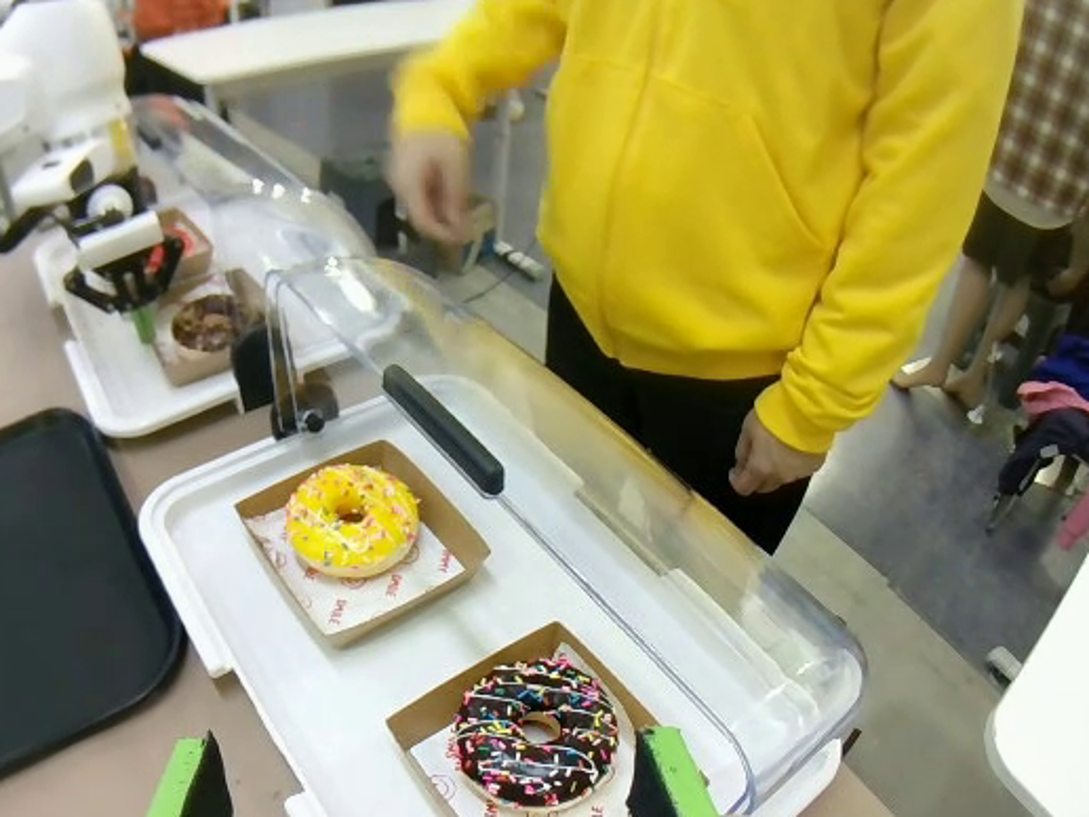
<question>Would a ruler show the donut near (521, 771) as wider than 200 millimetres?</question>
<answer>no</answer>
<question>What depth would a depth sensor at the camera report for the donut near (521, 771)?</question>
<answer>approx. 401 millimetres</answer>
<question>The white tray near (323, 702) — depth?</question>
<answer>approx. 460 millimetres</answer>
